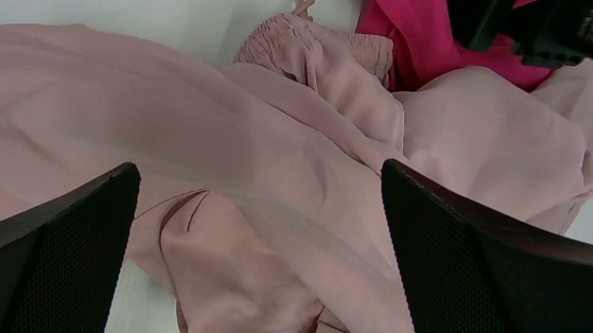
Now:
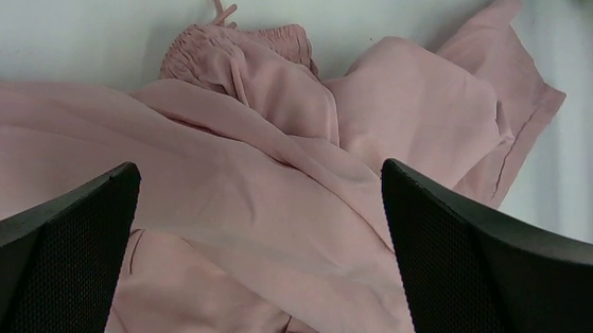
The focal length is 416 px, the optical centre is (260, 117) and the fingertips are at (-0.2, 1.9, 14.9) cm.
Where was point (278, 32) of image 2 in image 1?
[362, 39]
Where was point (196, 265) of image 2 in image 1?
[246, 238]
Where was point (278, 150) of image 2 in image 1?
[350, 144]
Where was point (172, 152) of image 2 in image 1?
[252, 123]
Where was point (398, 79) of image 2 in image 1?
[471, 105]
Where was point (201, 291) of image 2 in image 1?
[246, 263]
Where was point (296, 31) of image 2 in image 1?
[381, 43]
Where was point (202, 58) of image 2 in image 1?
[282, 46]
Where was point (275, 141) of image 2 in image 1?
[347, 136]
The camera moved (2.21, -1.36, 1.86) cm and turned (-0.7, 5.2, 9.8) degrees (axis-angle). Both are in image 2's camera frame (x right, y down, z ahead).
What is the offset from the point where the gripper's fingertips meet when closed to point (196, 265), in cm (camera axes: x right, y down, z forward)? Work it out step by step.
Match in image 1: (246, 238)
Lens distortion: small
With the camera's turn undone = (246, 238) rotated by (0.7, -5.2, -9.8) degrees = (229, 237)
Shift in x = 229 - 196 = 33 px
Pixels from centre = 229 - 260 = -31 px
Depth = (focal length * move right - pixels from centre * move ahead) / shift = (416 * 2.21 - (-31) * 1.86) / 33 = (919.36 - (-57.66)) / 33 = 977.02 / 33 = 29.6 cm
Right of the camera = (x - centre x) * depth / focal length = (196 - 260) * 29.6 / 416 = -4.6 cm
Down from the camera = (y - centre y) * depth / focal length = (265 - 117) * 29.6 / 416 = 10.5 cm
Offset = (right, down, depth) - fingertips = (-4.6, 10.5, 29.6) - (-0.2, 1.9, 14.9) = (-4.4, 8.6, 14.7) cm
Is that point where the fingertips would close? no
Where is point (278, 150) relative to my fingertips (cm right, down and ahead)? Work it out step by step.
Match in image 1: (350, 144)
Lens distortion: small
With the camera's turn undone = (350, 144) rotated by (0.7, -5.2, -9.8) degrees = (314, 126)
Shift in x = 314 - 278 = 36 px
Pixels from centre = 314 - 260 = 54 px
Depth = (focal length * move right - pixels from centre * move ahead) / shift = (416 * 2.21 - 54 * 1.86) / 36 = (919.36 - 100.44) / 36 = 818.92 / 36 = 22.7 cm
Right of the camera = (x - centre x) * depth / focal length = (278 - 260) * 22.7 / 416 = 1.0 cm
Down from the camera = (y - centre y) * depth / focal length = (150 - 117) * 22.7 / 416 = 1.8 cm
Offset = (right, down, depth) - fingertips = (1.0, 1.8, 22.7) - (-0.2, 1.9, 14.9) = (1.2, -0.1, 7.8) cm
Is that point where the fingertips would close? no
